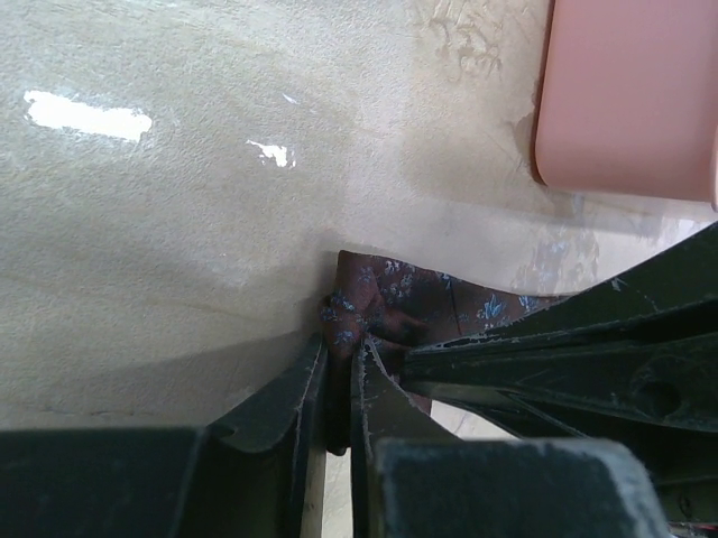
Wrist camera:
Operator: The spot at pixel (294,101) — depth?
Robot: 0.136 metres
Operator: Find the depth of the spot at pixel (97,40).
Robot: 0.099 metres
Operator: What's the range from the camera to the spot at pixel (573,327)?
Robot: 0.116 metres
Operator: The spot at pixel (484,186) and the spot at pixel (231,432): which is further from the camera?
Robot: the spot at pixel (484,186)
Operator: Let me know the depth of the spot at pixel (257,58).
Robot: 0.126 metres
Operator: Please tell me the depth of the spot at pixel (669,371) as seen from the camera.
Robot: 0.096 metres
